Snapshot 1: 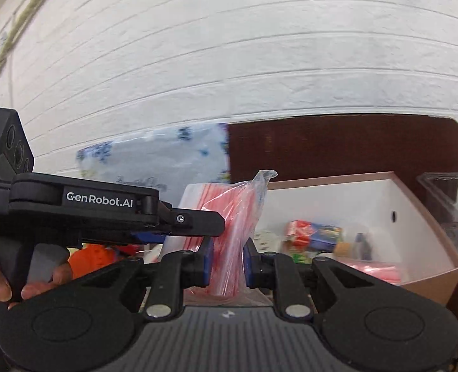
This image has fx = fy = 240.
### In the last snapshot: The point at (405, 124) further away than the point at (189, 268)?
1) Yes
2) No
1) Yes

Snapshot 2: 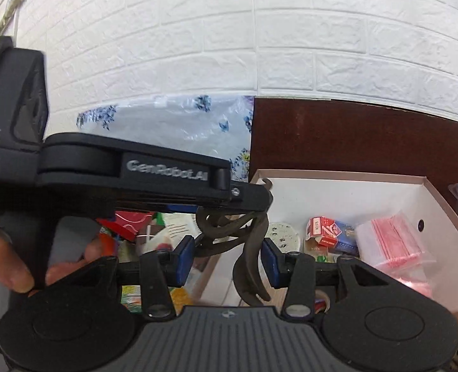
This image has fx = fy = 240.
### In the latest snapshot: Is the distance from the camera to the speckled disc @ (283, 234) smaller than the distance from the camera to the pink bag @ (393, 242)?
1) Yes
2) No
2) No

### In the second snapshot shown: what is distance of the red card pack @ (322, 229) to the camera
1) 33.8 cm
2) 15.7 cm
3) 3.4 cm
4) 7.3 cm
1) 33.8 cm

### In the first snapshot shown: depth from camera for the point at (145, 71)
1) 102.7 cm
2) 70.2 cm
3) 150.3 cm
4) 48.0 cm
4) 48.0 cm

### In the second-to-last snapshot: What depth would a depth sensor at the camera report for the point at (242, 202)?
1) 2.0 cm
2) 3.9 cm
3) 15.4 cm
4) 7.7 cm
3) 15.4 cm

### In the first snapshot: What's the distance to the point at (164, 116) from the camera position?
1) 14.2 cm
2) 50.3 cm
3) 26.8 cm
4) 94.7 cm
2) 50.3 cm

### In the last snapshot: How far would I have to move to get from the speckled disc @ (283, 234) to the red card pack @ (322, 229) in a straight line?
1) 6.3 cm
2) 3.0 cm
1) 6.3 cm

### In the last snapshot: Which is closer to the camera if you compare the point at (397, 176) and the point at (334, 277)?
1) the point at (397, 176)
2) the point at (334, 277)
2) the point at (334, 277)

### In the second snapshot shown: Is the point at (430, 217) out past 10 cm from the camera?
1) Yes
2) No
1) Yes

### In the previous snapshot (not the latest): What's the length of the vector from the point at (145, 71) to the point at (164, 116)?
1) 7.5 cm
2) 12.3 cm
2) 12.3 cm

